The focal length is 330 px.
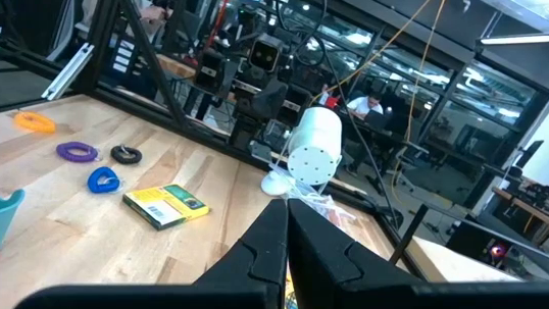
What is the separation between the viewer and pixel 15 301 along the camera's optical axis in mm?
238

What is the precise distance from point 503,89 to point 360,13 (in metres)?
1.96

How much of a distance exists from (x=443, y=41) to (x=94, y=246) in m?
4.48

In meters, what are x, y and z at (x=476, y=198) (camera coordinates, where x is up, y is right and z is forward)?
(-0.565, 2.582, 4.309)

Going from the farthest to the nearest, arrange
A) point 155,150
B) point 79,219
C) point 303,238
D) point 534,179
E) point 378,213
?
point 534,179 > point 378,213 > point 155,150 > point 79,219 > point 303,238

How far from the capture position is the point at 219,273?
60mm

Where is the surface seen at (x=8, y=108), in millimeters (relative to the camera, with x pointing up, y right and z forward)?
(73, -423, 507)

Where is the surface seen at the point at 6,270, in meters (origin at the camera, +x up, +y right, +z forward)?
(-0.095, -0.218, 0.257)

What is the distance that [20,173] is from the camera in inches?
14.81

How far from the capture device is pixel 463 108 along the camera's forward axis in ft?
13.58

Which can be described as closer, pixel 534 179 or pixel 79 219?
pixel 79 219

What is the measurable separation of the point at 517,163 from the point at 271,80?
13.259ft

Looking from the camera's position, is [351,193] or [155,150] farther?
[351,193]

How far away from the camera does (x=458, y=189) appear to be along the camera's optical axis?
4.33m

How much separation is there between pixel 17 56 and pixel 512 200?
387.1cm

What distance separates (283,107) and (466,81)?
4.30m

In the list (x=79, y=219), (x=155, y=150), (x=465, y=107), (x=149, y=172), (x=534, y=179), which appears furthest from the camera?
(x=465, y=107)

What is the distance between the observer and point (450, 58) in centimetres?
399.7

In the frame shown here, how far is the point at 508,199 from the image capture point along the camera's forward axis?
3297mm

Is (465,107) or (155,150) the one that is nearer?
(155,150)

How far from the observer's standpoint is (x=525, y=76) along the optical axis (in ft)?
13.26

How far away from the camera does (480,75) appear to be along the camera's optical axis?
406.4 cm

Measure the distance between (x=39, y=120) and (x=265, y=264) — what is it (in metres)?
0.57
